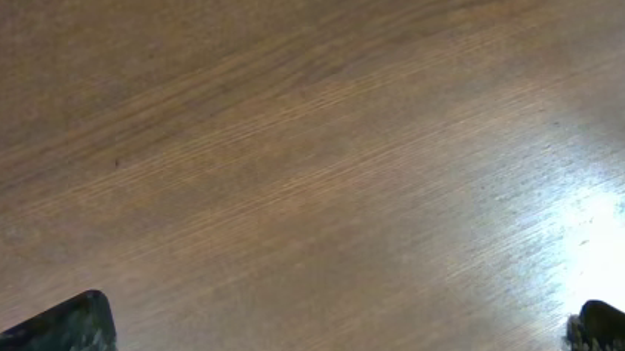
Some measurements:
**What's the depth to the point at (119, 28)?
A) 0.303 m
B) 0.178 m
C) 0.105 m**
A)

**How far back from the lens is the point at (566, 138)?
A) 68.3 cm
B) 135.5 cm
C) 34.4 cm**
C)

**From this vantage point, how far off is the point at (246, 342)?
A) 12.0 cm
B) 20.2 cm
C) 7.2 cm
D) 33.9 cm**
D)

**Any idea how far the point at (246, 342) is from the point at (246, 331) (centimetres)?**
0.8 cm.

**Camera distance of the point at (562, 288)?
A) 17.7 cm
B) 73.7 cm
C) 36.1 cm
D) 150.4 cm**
C)

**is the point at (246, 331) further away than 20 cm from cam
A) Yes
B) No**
A)

